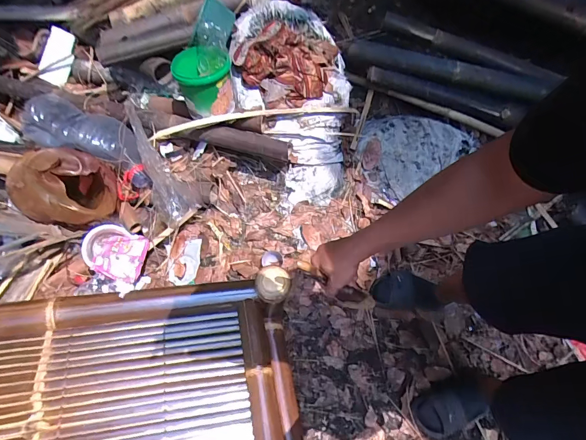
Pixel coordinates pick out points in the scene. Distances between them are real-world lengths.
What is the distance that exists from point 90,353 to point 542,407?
81.8 cm

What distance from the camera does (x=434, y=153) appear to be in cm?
135.9

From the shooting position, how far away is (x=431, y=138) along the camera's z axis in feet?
4.479

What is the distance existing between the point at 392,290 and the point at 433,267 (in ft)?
0.664

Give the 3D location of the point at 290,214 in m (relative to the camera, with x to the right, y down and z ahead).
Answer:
(-0.009, -0.018, 1.270)

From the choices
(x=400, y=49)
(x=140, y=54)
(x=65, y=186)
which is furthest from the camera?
(x=400, y=49)

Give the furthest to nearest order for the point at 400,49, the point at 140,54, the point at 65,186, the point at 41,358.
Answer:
the point at 400,49, the point at 140,54, the point at 65,186, the point at 41,358

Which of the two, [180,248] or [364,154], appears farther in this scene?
[364,154]

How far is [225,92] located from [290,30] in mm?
343

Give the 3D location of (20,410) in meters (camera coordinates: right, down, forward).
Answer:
(-0.451, 0.315, 0.610)

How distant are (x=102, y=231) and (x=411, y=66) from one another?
1.355 metres

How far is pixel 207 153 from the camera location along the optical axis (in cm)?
123.4

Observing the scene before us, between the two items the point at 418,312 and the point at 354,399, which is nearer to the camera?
the point at 354,399

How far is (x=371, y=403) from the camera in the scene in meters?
1.073

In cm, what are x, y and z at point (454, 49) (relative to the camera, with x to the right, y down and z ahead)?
(71.6, -75.7, 163.6)

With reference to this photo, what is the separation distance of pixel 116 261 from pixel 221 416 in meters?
0.647

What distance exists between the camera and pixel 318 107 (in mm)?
1261

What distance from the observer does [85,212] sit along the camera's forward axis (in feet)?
3.345

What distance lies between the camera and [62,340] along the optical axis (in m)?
0.675

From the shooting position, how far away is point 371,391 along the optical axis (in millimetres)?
1090

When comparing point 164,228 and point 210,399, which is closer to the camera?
point 210,399

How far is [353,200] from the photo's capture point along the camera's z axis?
1.326 meters

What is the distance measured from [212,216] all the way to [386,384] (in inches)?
30.03
